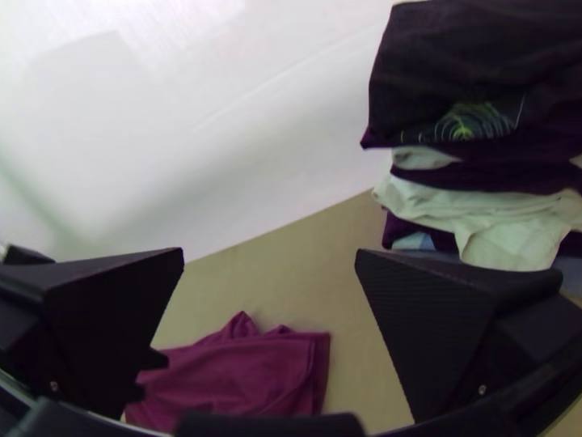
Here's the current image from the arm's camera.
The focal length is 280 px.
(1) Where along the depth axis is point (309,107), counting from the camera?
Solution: 402 mm
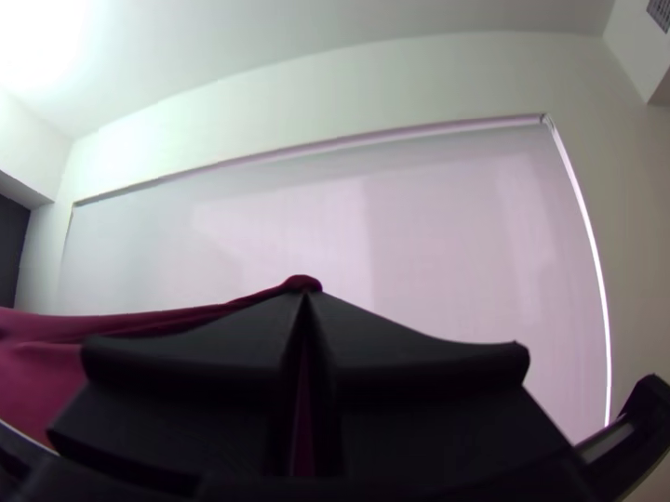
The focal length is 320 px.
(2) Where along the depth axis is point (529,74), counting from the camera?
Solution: 807 mm
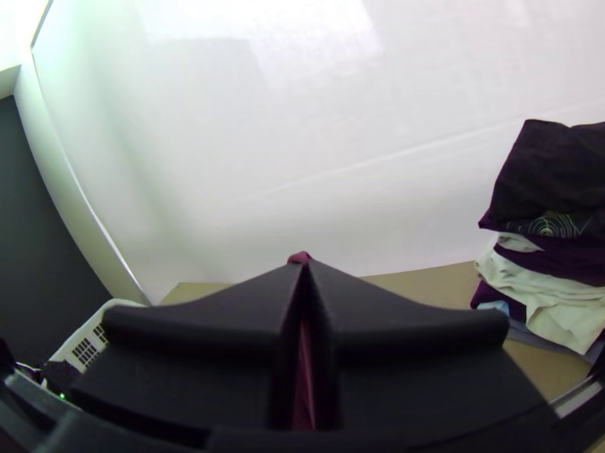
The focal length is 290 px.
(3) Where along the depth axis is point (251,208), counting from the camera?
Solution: 673 mm
